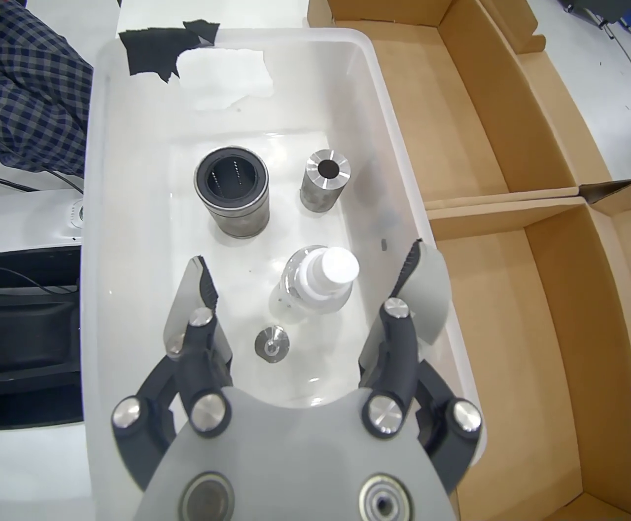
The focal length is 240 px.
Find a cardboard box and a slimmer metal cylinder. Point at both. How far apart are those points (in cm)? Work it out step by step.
Cardboard box: pixel (509, 165), depth ≈ 27.0 cm
Slimmer metal cylinder: pixel (327, 172), depth ≈ 19.7 cm
Difference in the image plane ≈ 23.2 cm
Depth difference = 27.0 - 19.7 = 7.3 cm
Distance = sqrt(difference in the image plane^2 + depth difference^2) = sqrt(23.2^2 + 7.3^2) = 24.3 cm
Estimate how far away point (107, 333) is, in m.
0.118
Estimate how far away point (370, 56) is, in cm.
17.0
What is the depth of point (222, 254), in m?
0.218
